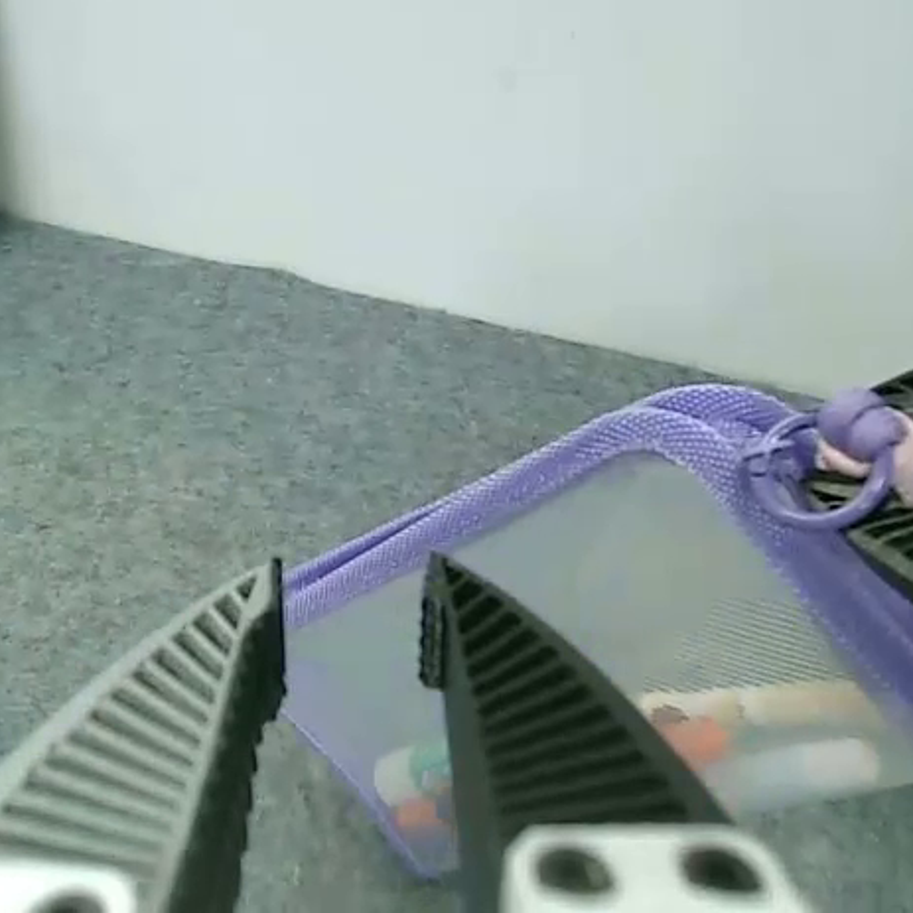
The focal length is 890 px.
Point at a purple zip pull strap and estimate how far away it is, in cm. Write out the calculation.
Pixel: (856, 421)
Edge pixels: (808, 412), (858, 521)
Span in pixels = sqrt((858 - 808)^2 + (521 - 412)^2) = 120 px
True span ≈ 2.1 cm
Depth = focal length * true span / span in pixels = 890 * 2.1 / 120 = 15.6 cm
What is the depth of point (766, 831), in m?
0.367
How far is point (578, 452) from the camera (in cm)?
19.7
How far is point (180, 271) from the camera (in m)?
0.549
